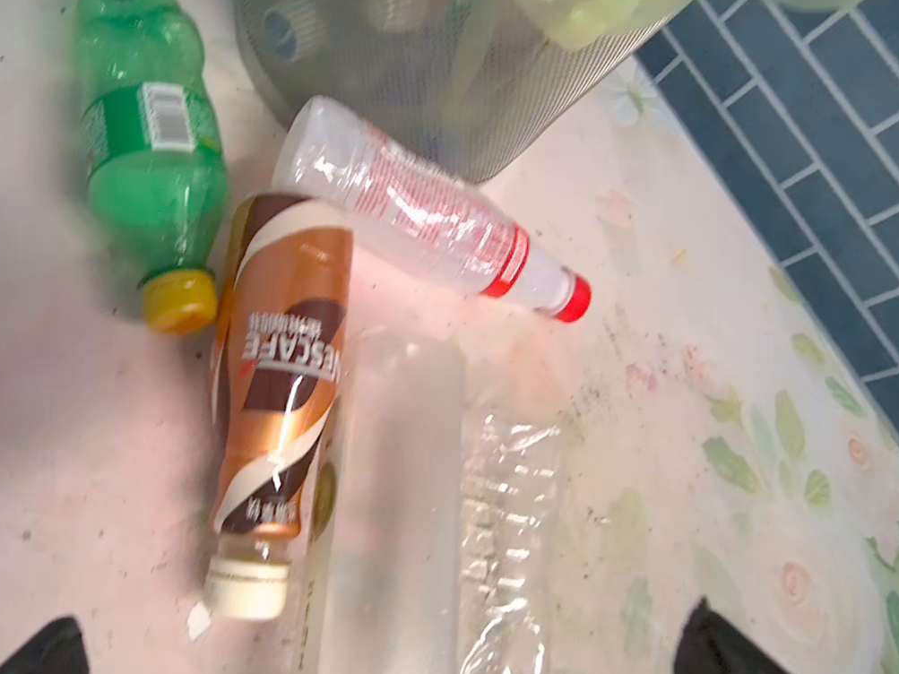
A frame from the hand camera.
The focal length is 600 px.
If a grasp were aimed at the exact centre of this view, on which side of the green bottle at (147, 151) would the gripper close, left or right? -> right
Held up as a printed transparency and seen from its printed side, which side of the green bottle at (147, 151) would the coffee bottle at (286, 375) be on, left or right? -> right
Would the NumPy slice img[:, :img.shape[1] // 2] include the coffee bottle at (286, 375)? -> yes
